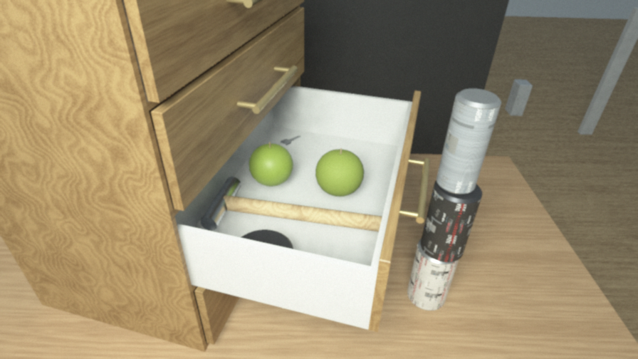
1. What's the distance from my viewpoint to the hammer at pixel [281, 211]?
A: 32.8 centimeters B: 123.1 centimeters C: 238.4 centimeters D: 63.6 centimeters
D
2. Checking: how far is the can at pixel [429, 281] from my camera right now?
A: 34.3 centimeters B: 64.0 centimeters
B
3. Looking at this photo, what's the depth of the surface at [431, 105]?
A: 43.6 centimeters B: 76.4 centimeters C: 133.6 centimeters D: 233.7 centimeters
C
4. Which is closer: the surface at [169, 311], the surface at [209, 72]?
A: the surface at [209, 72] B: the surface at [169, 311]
A
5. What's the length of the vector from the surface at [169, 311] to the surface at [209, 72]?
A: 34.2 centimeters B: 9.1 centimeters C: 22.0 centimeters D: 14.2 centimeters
A
